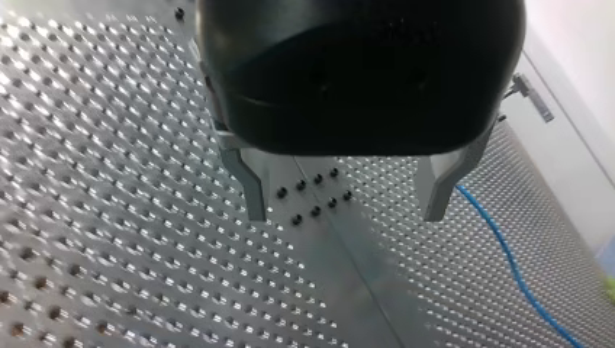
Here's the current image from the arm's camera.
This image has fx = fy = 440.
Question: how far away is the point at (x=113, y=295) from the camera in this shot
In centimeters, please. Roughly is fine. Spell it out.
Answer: Twenty-eight centimetres.

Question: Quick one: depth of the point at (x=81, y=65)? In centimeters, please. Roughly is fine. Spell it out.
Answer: Thirty-five centimetres.

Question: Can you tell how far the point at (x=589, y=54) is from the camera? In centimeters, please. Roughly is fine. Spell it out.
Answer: One hundred twenty-nine centimetres.

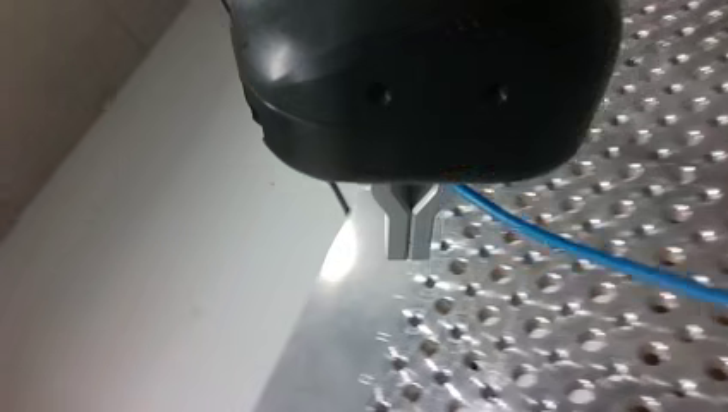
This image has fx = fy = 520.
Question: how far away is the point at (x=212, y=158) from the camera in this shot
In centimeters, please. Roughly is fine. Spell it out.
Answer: One hundred seventy centimetres.

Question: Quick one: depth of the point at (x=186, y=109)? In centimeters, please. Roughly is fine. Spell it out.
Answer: One hundred ninety-eight centimetres.

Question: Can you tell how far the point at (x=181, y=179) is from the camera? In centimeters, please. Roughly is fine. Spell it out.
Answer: One hundred seventy-one centimetres.

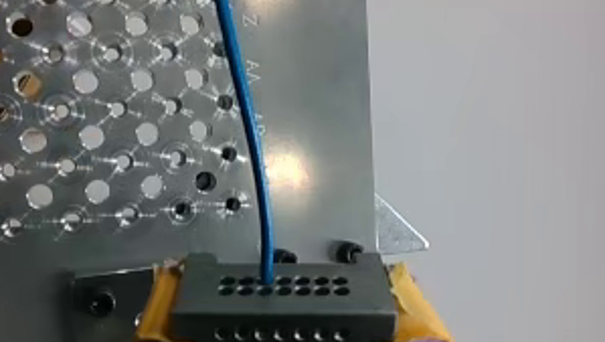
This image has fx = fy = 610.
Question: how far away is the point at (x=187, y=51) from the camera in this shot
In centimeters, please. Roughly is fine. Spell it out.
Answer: Twenty-three centimetres.

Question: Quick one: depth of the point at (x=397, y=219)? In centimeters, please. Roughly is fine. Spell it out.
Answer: Twenty-eight centimetres.

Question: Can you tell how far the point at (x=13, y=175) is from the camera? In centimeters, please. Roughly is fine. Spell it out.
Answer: Twenty-one centimetres.

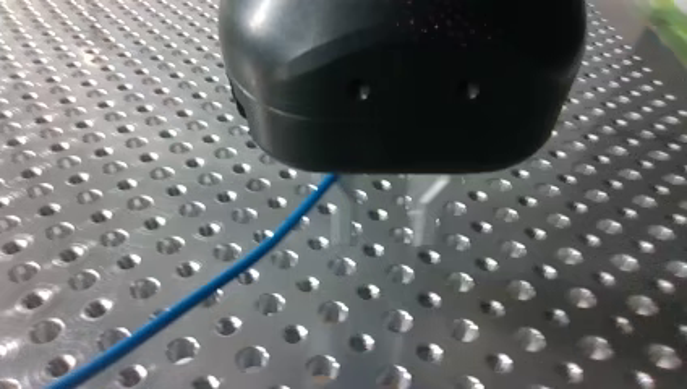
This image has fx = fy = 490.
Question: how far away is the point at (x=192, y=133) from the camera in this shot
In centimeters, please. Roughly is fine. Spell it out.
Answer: Twenty-three centimetres.

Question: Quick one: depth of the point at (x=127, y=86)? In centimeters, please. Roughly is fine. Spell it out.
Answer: Twenty-six centimetres.

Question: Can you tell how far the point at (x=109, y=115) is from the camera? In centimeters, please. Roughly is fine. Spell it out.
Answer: Twenty-four centimetres.

